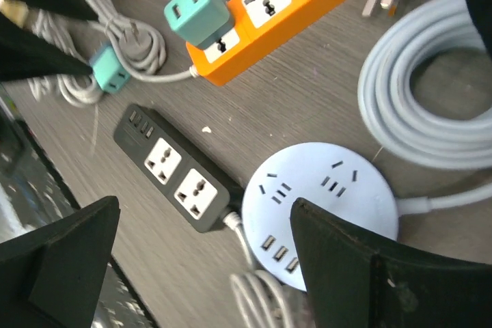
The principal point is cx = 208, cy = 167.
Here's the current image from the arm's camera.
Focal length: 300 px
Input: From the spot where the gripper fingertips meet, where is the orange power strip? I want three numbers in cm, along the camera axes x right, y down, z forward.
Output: 4.8, -13.1, 9.2
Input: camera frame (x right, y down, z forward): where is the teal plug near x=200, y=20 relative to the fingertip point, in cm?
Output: -0.3, -13.4, 8.1
